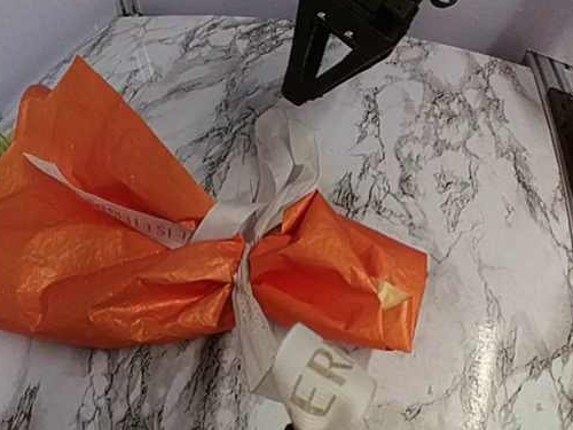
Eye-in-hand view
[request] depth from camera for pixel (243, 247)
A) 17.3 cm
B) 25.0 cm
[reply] B
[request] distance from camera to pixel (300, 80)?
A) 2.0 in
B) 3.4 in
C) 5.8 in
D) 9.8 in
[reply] D
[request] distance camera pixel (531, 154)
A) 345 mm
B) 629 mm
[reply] A
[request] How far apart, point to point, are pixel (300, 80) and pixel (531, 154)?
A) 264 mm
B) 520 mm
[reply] A
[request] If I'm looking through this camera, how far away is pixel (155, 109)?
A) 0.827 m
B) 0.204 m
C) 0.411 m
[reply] C
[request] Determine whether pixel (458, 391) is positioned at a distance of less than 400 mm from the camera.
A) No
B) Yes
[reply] B
